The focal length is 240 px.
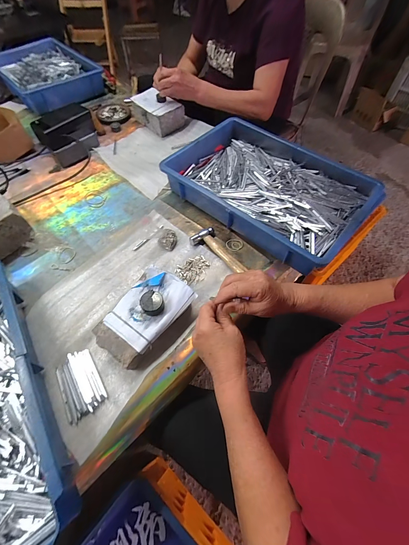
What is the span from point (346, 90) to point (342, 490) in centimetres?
191.4

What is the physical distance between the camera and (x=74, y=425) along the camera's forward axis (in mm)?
356

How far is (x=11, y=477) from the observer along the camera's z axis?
31.5 centimetres

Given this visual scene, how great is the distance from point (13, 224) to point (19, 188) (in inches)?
7.67

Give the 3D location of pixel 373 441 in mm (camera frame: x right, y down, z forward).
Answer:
(130, 130, 187)

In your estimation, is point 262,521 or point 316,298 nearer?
point 262,521

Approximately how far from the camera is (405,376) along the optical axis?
206mm

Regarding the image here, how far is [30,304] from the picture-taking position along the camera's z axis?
1.536 feet

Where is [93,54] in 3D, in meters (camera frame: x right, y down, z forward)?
(-0.837, -1.642, 1.827)

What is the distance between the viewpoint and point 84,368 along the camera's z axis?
396 millimetres

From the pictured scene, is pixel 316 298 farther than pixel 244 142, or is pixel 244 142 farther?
pixel 244 142

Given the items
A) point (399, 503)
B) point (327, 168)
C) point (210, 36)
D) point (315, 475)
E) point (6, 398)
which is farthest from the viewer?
point (210, 36)

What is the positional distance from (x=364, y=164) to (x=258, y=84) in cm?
96.3

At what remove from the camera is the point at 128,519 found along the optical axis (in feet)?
1.63

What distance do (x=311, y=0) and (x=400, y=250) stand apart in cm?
96.0

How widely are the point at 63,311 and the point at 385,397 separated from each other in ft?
1.54

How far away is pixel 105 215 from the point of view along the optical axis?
1.926 ft

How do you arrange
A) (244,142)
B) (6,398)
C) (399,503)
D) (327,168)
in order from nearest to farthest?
(399,503), (6,398), (327,168), (244,142)

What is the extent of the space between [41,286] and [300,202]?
1.849ft

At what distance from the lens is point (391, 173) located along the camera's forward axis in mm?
1285

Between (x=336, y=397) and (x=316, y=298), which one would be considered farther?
(x=316, y=298)

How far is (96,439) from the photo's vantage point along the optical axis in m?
0.34

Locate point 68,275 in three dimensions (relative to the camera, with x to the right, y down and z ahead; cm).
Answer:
(-27.0, 0.5, 48.3)
